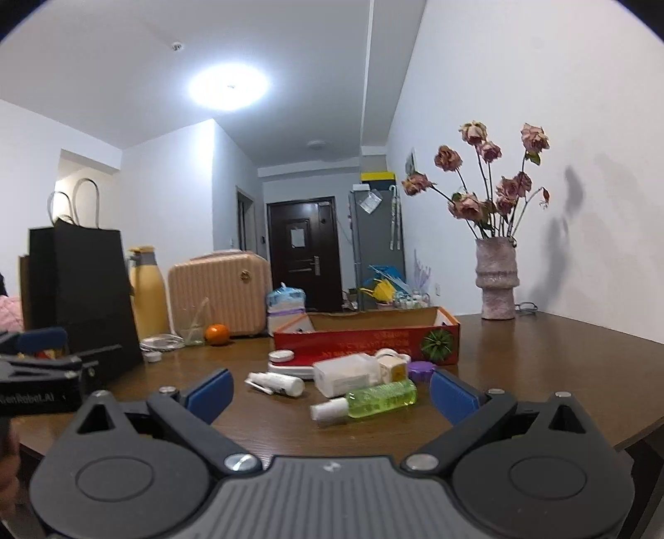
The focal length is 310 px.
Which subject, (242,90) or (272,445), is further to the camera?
(242,90)

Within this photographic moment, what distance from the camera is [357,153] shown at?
14.233ft

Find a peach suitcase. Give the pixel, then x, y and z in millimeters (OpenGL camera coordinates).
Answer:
(219, 290), at (-321, 26, -824)

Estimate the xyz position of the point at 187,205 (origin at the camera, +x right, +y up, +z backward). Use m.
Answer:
(-1.538, 0.989, -2.871)

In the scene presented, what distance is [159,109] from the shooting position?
2.283 m

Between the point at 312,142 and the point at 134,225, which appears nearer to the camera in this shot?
the point at 134,225

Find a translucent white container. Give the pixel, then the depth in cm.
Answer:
(346, 373), 41.2 cm

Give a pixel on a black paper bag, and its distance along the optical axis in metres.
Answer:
(83,290), 0.443 metres

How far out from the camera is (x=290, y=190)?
4.950 meters

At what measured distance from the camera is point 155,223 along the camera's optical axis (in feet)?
9.474

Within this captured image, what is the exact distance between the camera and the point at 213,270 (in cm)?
81.9

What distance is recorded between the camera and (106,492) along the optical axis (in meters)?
0.037

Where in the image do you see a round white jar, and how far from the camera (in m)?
(281, 355), 0.504 m

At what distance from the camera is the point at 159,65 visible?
162.1 cm

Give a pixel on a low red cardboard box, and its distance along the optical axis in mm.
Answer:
(365, 340), 512 mm

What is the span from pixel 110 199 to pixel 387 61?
3.370 m

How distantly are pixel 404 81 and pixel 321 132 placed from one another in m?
1.609

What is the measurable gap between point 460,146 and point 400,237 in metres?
1.933

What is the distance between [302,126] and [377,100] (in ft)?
3.717

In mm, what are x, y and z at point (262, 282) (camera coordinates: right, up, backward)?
(-199, 47, -842)

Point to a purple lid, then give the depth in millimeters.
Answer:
[421,368], 445 millimeters

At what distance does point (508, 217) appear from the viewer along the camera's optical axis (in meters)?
0.743
